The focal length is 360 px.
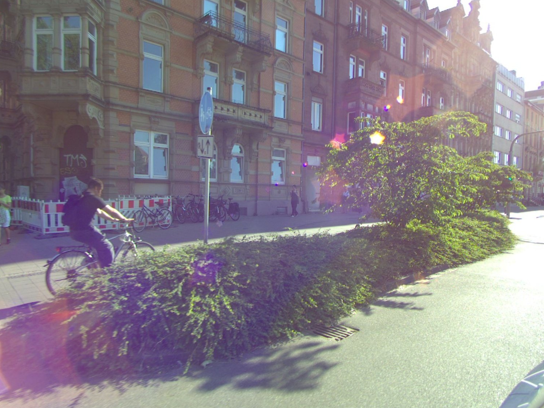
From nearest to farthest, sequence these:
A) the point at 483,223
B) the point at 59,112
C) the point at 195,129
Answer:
the point at 483,223 < the point at 59,112 < the point at 195,129

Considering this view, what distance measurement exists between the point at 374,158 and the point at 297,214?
33.4 feet

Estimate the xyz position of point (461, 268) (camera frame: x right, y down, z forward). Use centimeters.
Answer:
(393, 129, 789)

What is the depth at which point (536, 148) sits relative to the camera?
197 ft

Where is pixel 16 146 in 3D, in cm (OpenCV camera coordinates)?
(-1386, -302, 1854)

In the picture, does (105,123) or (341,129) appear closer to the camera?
(105,123)

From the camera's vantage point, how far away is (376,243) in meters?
7.22

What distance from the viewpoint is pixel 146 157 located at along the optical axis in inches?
611

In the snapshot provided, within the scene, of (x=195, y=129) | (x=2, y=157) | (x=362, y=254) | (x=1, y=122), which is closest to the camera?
(x=362, y=254)

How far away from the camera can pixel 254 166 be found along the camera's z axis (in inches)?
771

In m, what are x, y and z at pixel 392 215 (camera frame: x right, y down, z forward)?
(3.02, 0.29, 9.39)

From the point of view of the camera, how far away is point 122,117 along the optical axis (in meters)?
14.3

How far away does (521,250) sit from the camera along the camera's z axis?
34.9 feet

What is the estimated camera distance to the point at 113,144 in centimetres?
1404

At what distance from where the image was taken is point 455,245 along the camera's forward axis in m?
8.62

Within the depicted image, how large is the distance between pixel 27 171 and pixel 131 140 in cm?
586

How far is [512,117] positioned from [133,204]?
183ft

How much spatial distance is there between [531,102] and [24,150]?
6606cm

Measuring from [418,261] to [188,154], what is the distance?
1187 cm

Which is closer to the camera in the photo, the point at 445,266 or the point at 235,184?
the point at 445,266

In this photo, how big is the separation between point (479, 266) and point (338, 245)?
12.5 ft

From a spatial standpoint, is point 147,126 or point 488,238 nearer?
point 488,238

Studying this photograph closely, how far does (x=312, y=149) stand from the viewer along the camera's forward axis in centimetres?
2289
